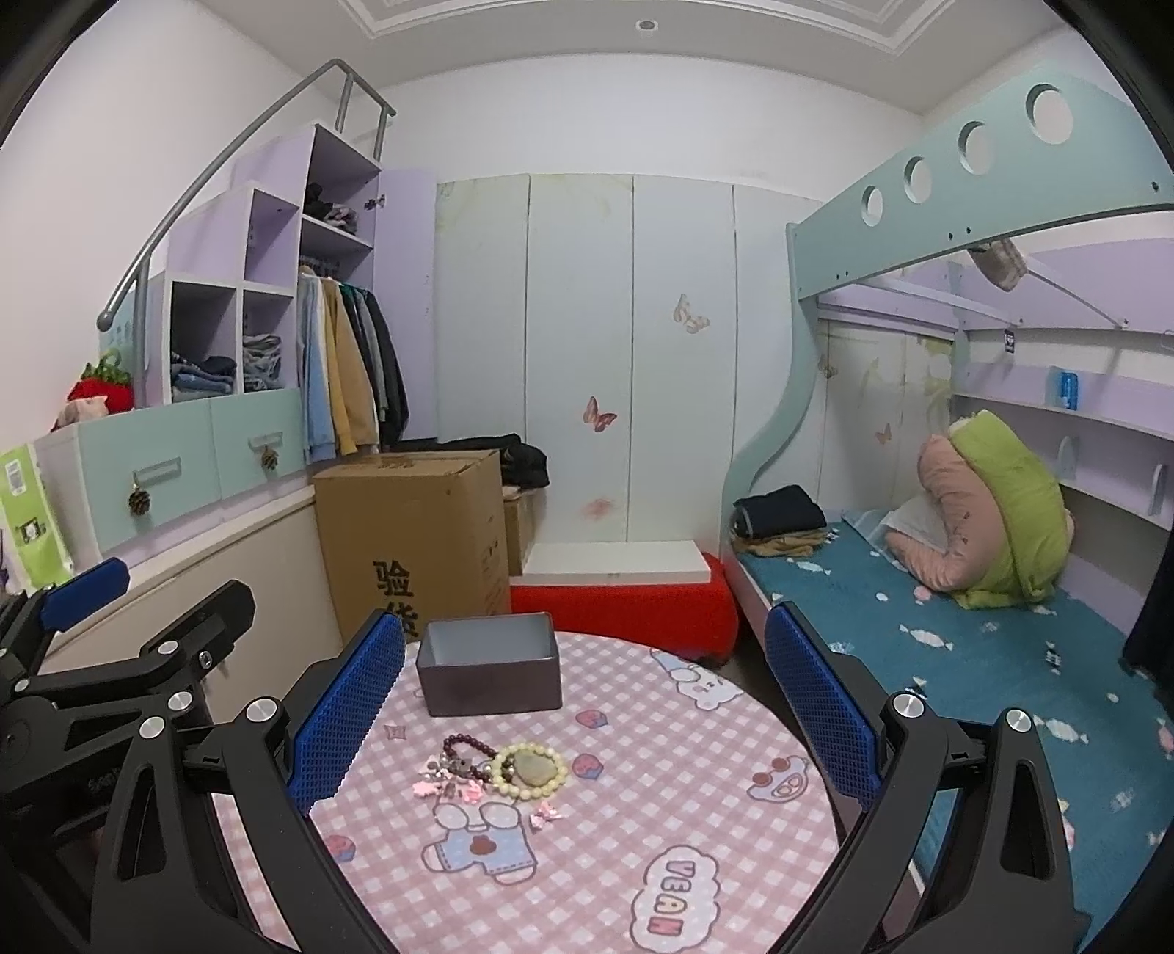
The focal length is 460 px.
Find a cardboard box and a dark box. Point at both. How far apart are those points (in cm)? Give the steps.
Cardboard box: at (523, 501), depth ≈ 160.0 cm
Dark box: at (491, 664), depth ≈ 41.3 cm
Gap across the image ≈ 16.8 cm
Depth gap = 160.0 - 41.3 = 118.7 cm
Straight-line distance = sqrt(gap across the image^2 + depth gap^2) = sqrt(16.8^2 + 118.7^2) = 119.9 cm
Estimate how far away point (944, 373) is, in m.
1.533
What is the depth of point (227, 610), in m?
0.114
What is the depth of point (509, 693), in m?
0.424
